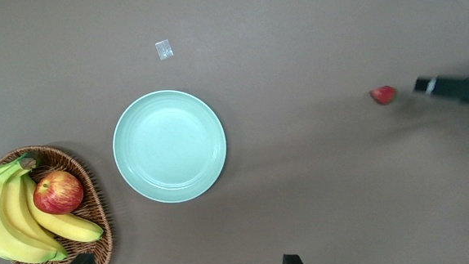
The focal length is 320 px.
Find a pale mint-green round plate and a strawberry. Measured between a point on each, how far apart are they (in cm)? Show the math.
Pale mint-green round plate: pixel (168, 137), depth ≈ 56.9 cm
Strawberry: pixel (384, 94), depth ≈ 53.5 cm
Difference across the image ≈ 37.8 cm
Depth difference = 56.9 − 53.5 = 3.4 cm
Straight-line distance = √(difference across the image² + depth difference²) = √(37.8² + 3.4²) = 38.0 cm
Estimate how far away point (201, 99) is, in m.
0.560
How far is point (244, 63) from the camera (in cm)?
54.7
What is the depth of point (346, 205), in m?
0.576
